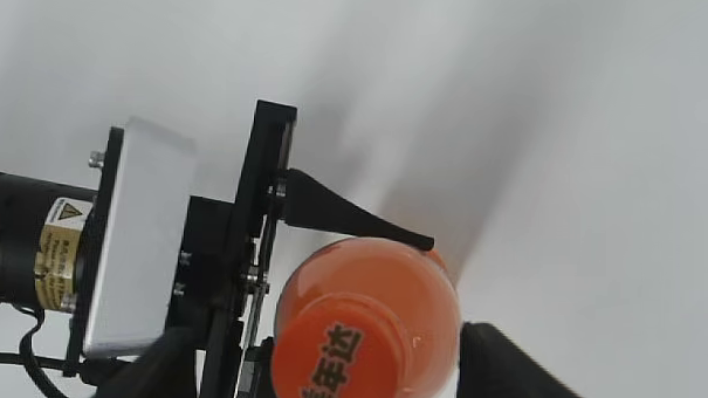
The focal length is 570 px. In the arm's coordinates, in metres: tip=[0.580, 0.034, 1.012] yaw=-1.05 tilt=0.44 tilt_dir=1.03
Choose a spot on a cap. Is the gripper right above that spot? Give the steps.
Cap: pixel (336, 372)
Going straight down, the gripper lands at: (335, 364)
Gap right in the picture ≈ 0.000 m
Gap up in the picture ≈ -0.002 m
Picture right, in the arm's axes = (cos(yaw), sin(yaw)) = (cos(-1.05), sin(-1.05)) = (0.498, -0.867)
Picture up, in the arm's axes = (-sin(yaw), cos(yaw)) = (0.867, 0.498)
Move = gap right * picture right + gap up * picture up = 0.000 * (0.498, -0.867) + (-0.002) * (0.867, 0.498) = (-0.002, -0.001) m
New position = tip + move = (0.580, 0.034) + (-0.002, -0.001) = (0.578, 0.033) m
Distance to move = sqrt((-0.002)^2 + (-0.001)^2) = 0.002 m
Lined up (within 0.02 m)? 0.002 < 0.02, so yes
